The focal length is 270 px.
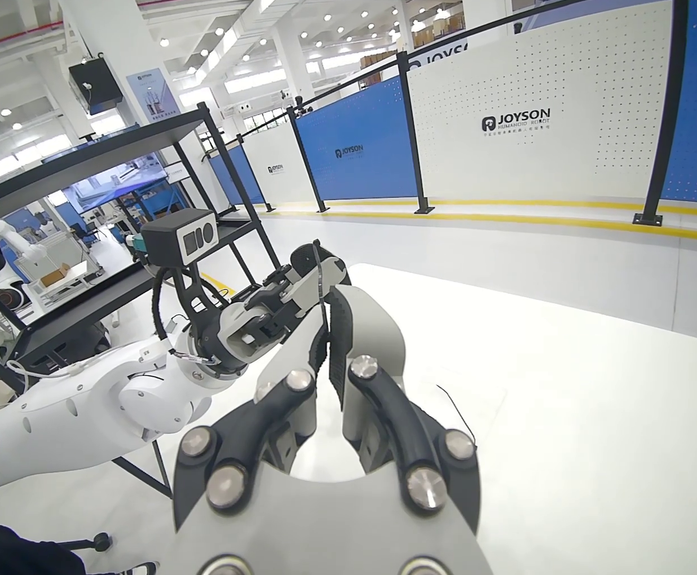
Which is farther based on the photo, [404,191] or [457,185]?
[404,191]

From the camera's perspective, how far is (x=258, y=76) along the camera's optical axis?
4617 mm

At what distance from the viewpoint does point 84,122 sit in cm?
347.9

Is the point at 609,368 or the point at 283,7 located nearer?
the point at 609,368

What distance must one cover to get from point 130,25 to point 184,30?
3.393ft

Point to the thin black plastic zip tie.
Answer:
[320,273]

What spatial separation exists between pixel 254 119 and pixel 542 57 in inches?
173.27

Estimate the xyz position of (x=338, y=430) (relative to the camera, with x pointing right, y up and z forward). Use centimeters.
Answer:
(-1.5, -20.0, 37.5)

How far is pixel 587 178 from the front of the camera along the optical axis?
69.17 inches

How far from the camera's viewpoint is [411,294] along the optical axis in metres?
0.579

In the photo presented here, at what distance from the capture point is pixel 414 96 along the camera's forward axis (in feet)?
7.209

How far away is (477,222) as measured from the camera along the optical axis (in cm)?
213.7

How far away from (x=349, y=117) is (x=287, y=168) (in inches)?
53.65

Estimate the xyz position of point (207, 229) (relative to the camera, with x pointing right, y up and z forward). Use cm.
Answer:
(-12.5, 4.9, 23.8)

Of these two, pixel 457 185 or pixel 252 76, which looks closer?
pixel 457 185

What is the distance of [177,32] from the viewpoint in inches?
141.47

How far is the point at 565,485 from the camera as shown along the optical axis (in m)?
0.259

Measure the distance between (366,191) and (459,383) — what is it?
9.824 feet
